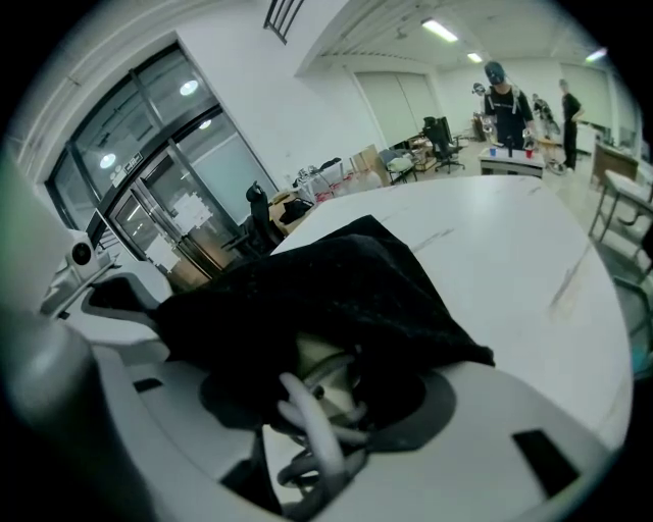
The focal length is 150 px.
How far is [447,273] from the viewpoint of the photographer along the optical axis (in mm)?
163

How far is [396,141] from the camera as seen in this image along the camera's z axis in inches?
110.74

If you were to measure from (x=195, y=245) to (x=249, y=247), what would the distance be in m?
1.60

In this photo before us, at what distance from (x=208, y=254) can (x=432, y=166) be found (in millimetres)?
4913

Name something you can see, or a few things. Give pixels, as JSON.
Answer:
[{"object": "cloth", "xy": [336, 281]}, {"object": "pale hair dryer", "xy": [314, 351]}]

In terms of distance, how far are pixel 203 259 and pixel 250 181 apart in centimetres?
149.0

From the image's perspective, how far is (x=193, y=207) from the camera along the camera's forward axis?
1.83m

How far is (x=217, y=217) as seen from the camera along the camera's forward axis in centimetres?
207.5

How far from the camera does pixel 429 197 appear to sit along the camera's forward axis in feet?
0.96

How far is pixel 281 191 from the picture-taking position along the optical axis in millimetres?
2082

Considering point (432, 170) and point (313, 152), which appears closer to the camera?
point (313, 152)

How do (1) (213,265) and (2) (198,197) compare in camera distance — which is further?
(1) (213,265)

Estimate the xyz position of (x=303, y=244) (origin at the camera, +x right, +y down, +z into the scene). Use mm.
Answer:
(-66, -53, 410)

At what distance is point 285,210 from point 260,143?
109.6 cm

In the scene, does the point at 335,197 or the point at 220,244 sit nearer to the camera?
the point at 335,197

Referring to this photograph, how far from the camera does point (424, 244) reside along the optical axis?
213mm

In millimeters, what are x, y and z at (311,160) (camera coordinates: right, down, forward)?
(-257, -1635, 2169)

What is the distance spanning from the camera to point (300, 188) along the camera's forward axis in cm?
173.4
